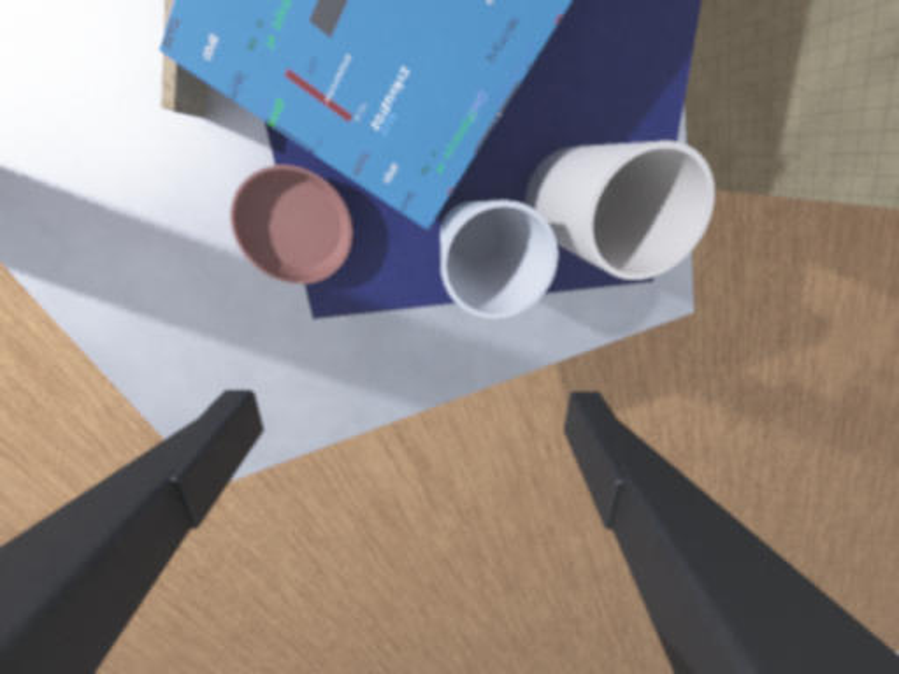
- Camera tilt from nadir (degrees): 26
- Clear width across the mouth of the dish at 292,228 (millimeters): 85
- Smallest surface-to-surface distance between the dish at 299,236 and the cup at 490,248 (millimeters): 72
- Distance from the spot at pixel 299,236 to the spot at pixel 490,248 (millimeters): 164
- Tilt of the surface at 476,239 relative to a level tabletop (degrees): 0
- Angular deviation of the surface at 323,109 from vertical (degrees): 90
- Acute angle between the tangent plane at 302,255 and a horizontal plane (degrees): 0
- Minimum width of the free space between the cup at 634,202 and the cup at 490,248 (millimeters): 15
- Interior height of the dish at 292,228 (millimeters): 16
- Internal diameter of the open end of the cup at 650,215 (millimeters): 72
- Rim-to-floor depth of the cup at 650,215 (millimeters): 118
